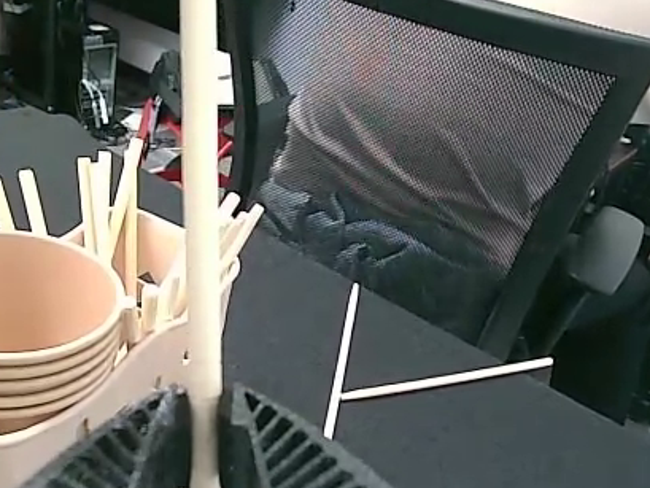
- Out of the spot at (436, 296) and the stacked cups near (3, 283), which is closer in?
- The stacked cups near (3, 283), I think.
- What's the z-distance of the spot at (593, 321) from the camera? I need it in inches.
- Depth: 46 in.
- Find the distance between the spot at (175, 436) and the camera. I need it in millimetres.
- 126 mm or so.
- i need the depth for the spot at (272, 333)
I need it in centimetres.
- Approximately 53 cm.
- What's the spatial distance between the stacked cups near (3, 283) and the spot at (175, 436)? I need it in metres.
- 0.16 m or so.
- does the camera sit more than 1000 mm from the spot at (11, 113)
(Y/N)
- N.
